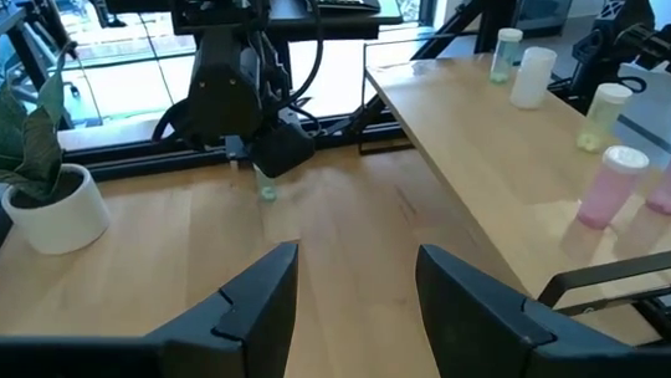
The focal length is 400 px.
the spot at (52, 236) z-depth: 0.479 m.
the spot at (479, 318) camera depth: 0.072 m.
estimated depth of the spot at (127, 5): 0.993 m.
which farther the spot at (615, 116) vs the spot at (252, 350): The spot at (615, 116).
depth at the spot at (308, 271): 0.474 m.
